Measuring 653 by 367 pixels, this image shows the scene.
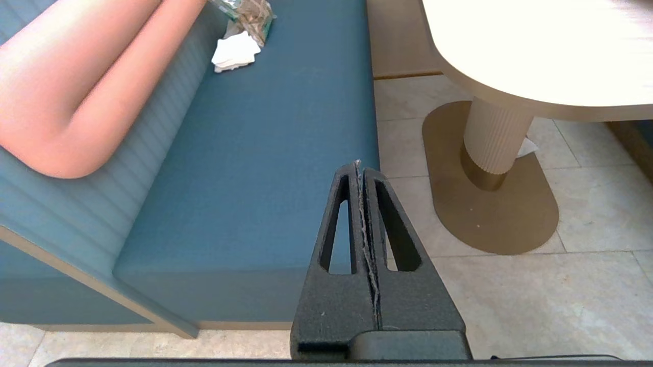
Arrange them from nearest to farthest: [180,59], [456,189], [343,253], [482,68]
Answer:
[482,68], [343,253], [180,59], [456,189]

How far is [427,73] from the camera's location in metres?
1.69

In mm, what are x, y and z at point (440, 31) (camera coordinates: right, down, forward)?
(125, -172, 363)

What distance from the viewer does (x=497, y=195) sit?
1.20 meters

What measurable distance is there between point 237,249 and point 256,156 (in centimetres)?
24.1

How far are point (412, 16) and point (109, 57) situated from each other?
1.24 metres

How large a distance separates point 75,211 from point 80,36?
322 mm

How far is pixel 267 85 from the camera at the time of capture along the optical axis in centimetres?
95.2

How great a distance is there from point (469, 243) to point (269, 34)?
0.98 metres

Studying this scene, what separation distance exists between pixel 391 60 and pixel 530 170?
2.724 feet

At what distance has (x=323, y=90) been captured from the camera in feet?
2.93

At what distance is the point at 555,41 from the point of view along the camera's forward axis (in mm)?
371

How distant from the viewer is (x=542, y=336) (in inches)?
35.75

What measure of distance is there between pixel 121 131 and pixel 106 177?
0.319ft

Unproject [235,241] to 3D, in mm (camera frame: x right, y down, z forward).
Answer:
(-177, 104, 643)

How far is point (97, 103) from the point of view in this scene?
2.010 ft

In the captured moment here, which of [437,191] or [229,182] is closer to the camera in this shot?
[229,182]

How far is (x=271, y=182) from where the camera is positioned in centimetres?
72.0

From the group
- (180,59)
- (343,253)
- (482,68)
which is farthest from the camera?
(180,59)

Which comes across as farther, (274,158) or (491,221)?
(491,221)

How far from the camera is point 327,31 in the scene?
3.585 ft

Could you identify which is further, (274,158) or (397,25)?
(397,25)

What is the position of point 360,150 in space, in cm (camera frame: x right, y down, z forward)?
(7.4, -8.4, 73.6)
